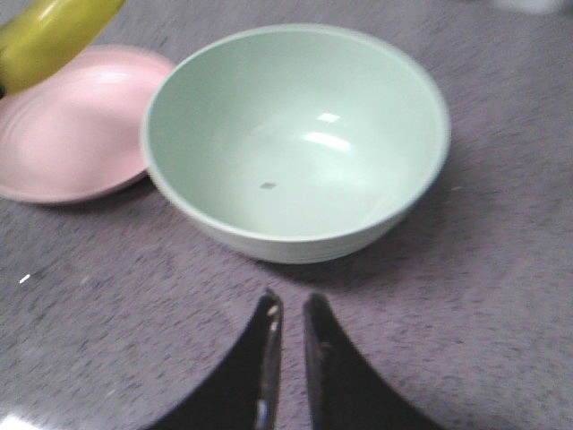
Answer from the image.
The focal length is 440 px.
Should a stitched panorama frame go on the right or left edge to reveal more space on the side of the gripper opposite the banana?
right
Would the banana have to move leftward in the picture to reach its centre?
no
